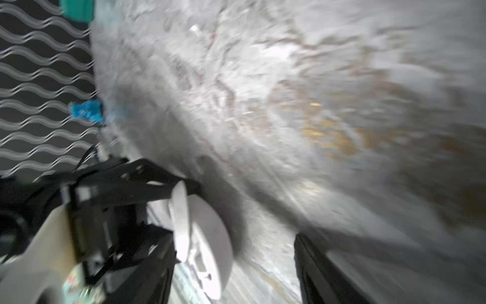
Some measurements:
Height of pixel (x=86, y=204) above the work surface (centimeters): 8.2
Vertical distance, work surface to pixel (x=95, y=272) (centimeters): 8.4
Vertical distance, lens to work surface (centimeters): 8.9
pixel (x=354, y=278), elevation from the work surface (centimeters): 0.0
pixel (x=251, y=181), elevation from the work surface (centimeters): 0.0
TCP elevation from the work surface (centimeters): 2.9
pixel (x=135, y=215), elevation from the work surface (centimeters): 4.2
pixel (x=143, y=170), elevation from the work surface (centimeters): 3.5
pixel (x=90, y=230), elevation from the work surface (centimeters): 8.3
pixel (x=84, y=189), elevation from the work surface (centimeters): 8.1
